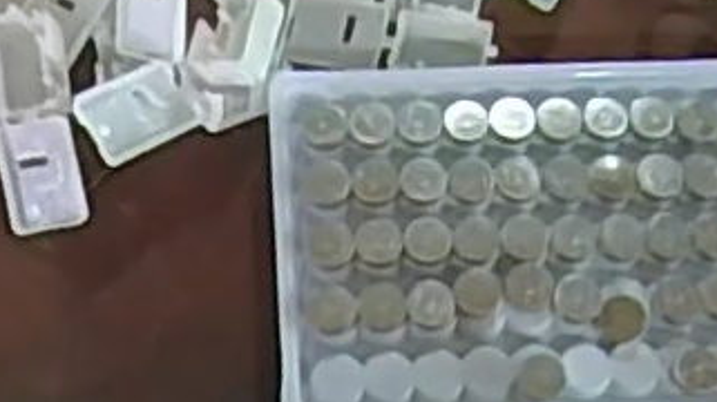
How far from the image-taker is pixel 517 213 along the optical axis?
0.33 m

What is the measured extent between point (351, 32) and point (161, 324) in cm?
9.3

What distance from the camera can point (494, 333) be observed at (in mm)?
324

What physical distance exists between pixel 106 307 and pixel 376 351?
6.9 centimetres

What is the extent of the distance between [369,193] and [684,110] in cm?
8.4

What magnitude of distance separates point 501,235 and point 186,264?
0.259 ft

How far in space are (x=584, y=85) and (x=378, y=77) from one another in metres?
0.05

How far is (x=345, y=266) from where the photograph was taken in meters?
0.33

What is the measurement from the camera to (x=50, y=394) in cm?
32.8

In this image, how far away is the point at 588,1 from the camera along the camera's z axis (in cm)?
38.1

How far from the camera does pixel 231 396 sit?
33.2cm

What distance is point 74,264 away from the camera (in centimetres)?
34.0

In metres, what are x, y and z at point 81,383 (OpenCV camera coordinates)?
(-0.067, 0.044, 0.330)

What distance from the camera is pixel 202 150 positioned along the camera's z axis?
354mm

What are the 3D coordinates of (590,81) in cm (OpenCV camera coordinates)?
(6.0, -3.1, 35.2)

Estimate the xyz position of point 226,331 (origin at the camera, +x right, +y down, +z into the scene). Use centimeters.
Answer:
(-3.3, 3.2, 33.8)

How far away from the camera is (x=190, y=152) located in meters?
0.35
